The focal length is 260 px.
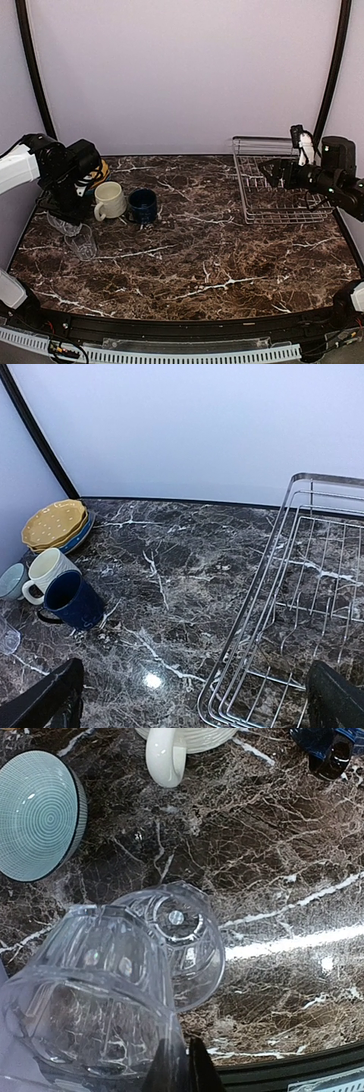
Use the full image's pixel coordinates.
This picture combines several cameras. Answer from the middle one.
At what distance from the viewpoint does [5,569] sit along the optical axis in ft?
2.409

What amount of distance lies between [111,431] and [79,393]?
13.9 centimetres

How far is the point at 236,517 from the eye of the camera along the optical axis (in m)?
0.544

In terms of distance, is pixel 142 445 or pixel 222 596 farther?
pixel 142 445

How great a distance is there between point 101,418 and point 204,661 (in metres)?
0.604

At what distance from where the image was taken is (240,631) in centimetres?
36.5

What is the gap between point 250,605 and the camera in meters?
0.390

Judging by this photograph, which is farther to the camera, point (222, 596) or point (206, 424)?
point (206, 424)

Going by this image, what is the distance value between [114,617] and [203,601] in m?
0.168

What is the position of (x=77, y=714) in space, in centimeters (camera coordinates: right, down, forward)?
(-4.3, 6.8, 8.4)

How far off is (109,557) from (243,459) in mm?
367

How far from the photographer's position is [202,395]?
1.448 ft

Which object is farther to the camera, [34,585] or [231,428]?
[34,585]

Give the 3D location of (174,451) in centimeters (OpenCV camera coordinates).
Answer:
(-1.8, -22.0, 57.6)

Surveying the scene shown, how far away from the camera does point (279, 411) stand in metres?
0.396

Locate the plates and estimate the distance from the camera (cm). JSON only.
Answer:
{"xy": [55, 521], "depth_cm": 66.8}

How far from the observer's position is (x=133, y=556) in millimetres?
562

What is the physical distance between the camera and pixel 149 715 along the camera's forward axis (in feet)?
1.028
